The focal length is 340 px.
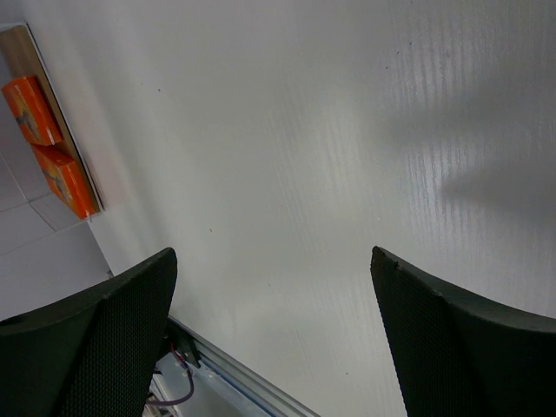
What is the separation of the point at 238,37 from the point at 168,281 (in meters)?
0.149

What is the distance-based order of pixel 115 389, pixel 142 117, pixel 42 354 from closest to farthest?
pixel 42 354 < pixel 115 389 < pixel 142 117

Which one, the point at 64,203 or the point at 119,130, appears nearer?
the point at 119,130

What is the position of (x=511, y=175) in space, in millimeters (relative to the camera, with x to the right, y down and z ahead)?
(93, -13, 133)

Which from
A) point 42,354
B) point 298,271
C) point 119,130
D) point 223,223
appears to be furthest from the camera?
point 119,130

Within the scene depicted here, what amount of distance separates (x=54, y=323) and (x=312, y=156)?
0.158 m

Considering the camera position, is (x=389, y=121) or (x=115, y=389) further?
(x=389, y=121)

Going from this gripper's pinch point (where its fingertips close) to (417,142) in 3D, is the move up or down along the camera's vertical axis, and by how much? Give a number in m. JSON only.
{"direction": "up", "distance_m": 0.051}

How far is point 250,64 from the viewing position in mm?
205

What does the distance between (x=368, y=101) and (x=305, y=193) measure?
0.076m

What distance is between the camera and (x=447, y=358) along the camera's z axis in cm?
8.3

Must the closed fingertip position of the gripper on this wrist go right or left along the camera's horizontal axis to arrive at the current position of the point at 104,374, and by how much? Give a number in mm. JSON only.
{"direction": "left", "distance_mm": 42}

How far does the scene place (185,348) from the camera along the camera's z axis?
569mm

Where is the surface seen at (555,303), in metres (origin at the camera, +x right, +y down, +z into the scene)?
(0.118, 0.040, 0.142)

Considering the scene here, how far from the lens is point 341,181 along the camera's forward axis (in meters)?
0.195

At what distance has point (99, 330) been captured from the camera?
0.275 ft

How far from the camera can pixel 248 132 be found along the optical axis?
0.234 meters

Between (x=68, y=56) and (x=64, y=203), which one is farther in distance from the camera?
(x=64, y=203)

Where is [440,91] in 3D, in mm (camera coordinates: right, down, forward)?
(67, -48, 138)

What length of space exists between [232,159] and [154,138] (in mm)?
122

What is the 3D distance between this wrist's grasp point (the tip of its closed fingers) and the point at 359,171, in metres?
0.071

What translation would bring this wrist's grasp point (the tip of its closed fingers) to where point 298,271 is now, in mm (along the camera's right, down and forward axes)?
(19, 27, 113)

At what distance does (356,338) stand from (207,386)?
0.464 meters

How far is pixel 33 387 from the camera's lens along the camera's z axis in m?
0.062

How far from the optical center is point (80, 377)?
0.250ft

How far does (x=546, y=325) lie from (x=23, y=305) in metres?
0.921

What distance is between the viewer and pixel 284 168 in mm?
224
